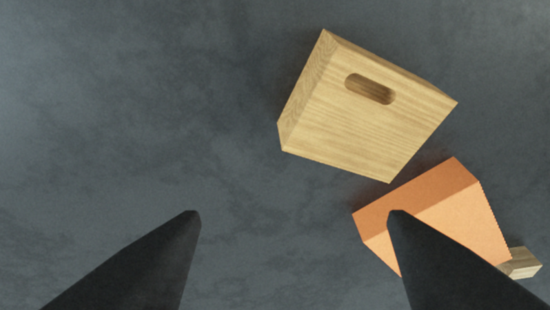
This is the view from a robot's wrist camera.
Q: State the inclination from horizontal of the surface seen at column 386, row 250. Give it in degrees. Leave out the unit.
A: 0
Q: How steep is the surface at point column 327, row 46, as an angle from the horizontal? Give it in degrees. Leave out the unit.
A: 90
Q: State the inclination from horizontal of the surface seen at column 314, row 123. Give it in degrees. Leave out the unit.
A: 0
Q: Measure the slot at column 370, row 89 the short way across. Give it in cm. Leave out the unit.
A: 0.8
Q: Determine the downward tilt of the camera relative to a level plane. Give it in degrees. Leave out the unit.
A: 53
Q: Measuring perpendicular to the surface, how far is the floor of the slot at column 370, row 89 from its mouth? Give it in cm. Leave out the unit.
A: 0.9
